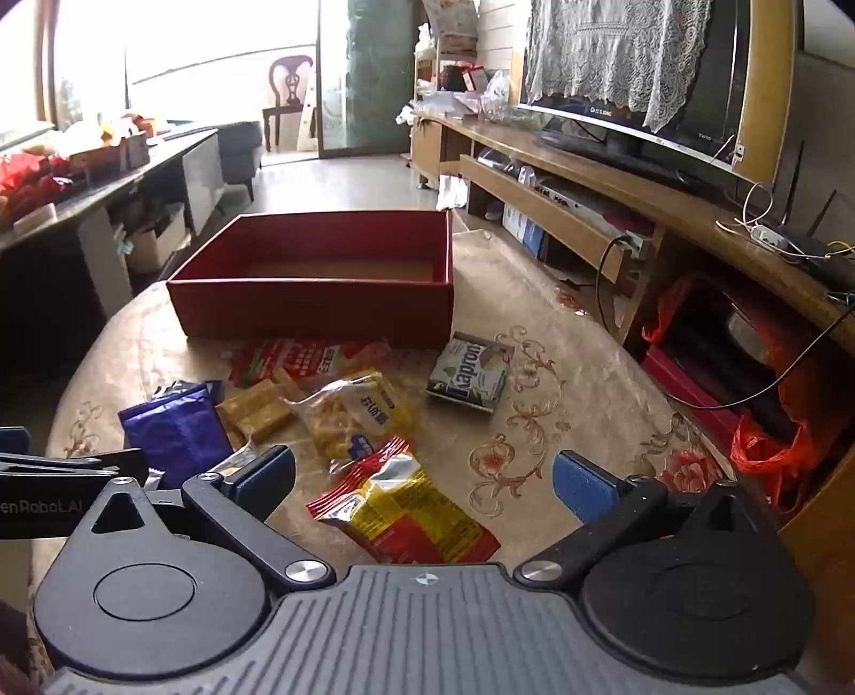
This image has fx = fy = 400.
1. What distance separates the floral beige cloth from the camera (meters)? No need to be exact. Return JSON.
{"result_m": 0.29}
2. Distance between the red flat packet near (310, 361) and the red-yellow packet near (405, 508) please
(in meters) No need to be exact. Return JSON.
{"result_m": 0.17}
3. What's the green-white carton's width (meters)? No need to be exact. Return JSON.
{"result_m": 0.06}
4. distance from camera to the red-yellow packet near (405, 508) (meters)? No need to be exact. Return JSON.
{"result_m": 0.22}
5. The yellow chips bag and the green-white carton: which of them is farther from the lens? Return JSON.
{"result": "green-white carton"}
